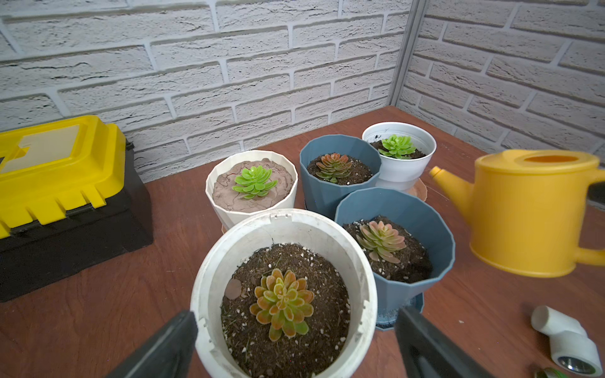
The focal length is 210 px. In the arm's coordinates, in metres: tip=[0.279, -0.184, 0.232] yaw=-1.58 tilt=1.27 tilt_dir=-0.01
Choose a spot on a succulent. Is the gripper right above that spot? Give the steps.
Succulent: at (282, 307)
Going straight down, the gripper lands at: (294, 370)
Error right in the image ≈ -0.012 m
Error up in the image ≈ 0.042 m
Image right, in the arm's axes = (cos(yaw), sin(yaw)) = (cos(-1.58), sin(-1.58)) = (-0.009, -1.000)
Image up, in the arm's axes = (-sin(yaw), cos(yaw)) = (1.000, -0.009)
Move = error right × image right + error up × image up = -0.012 × (-0.009, -1.000) + 0.042 × (1.000, -0.009) = (0.042, 0.012) m
Goal = tip + move = (0.279, -0.184) + (0.042, 0.012) = (0.321, -0.172) m
Length of the move = √(0.042² + 0.012²) = 0.044 m
Lined up (within 0.02 m)? 0.044 ≥ 0.02, so no
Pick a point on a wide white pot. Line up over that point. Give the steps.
Wide white pot: at (230, 218)
Going straight down, the gripper lands at: (294, 370)
Error right in the image ≈ -0.088 m
Error up in the image ≈ 0.149 m
Image right, in the arm's axes = (cos(yaw), sin(yaw)) = (cos(-1.58), sin(-1.58)) = (-0.009, -1.000)
Image up, in the arm's axes = (-sin(yaw), cos(yaw)) = (1.000, -0.009)
Move = error right × image right + error up × image up = -0.088 × (-0.009, -1.000) + 0.149 × (1.000, -0.009) = (0.150, 0.087) m
Goal = tip + move = (0.279, -0.184) + (0.150, 0.087) = (0.429, -0.097) m
Length of the move = √(0.150² + 0.087²) = 0.173 m
Already lined up (within 0.02 m)? 0.173 ≥ 0.02, so no
